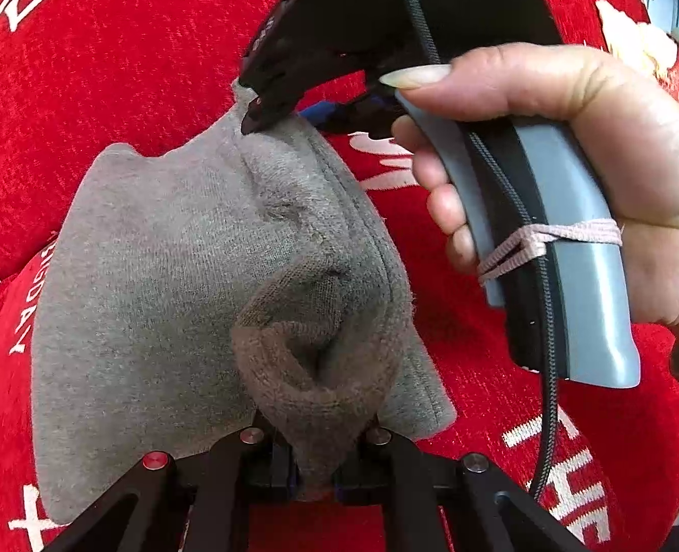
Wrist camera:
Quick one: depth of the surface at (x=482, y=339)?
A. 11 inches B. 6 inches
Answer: B
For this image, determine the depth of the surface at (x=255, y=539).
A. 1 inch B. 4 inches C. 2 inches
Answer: B
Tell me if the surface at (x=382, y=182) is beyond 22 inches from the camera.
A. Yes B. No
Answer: B
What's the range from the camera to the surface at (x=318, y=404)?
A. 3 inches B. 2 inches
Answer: A
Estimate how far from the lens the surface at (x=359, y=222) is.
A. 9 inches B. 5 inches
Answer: B
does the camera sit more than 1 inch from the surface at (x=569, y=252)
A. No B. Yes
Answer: B
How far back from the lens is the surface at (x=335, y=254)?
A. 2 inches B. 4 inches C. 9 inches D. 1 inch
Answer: B
